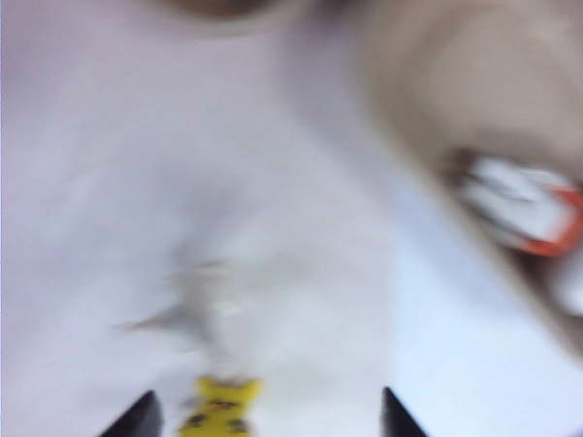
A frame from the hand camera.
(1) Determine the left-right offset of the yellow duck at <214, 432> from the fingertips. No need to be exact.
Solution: left 3 cm
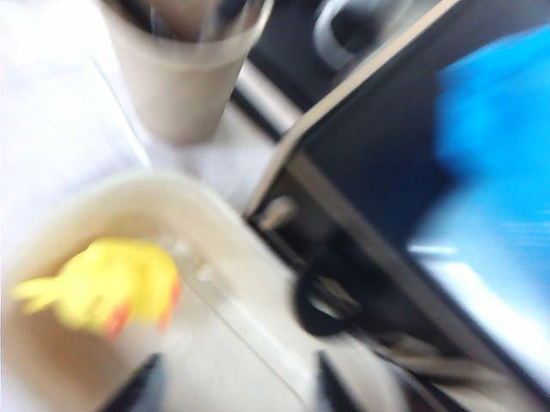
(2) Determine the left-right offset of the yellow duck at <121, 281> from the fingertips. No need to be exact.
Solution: left 6 cm
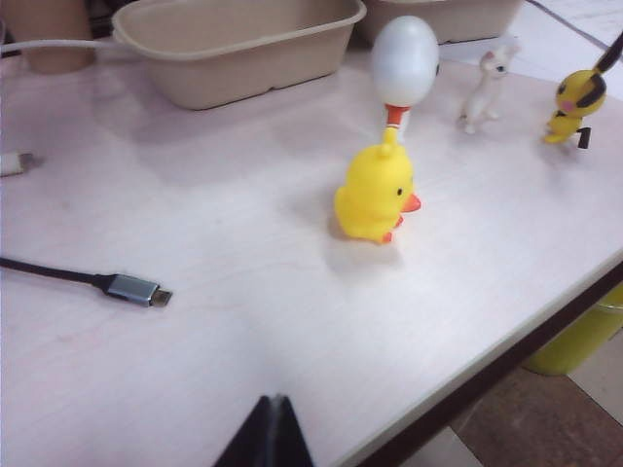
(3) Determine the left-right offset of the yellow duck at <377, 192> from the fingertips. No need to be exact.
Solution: right 4 cm
